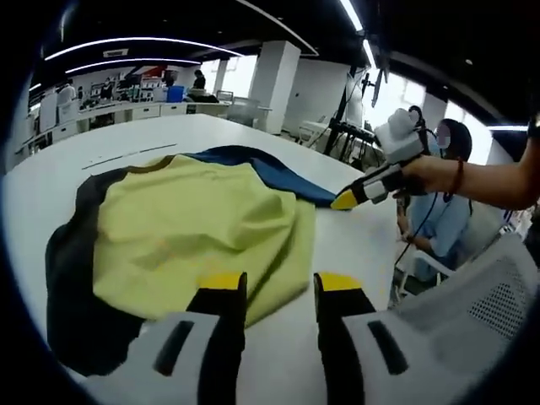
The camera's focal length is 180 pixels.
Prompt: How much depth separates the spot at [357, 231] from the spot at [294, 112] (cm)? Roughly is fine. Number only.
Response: 462

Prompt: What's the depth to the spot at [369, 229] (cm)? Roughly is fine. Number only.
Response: 28

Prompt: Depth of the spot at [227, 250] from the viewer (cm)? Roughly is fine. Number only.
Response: 18

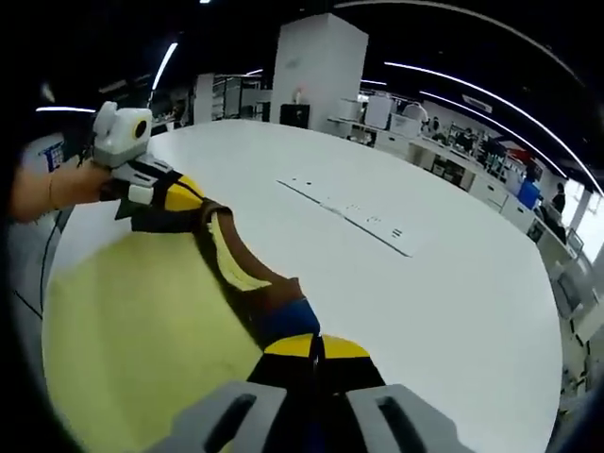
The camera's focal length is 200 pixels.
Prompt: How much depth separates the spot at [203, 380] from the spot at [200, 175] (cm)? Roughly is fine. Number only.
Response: 29

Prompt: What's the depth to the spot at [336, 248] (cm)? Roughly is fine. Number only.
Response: 26

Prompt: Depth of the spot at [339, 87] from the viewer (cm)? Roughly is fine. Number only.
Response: 222

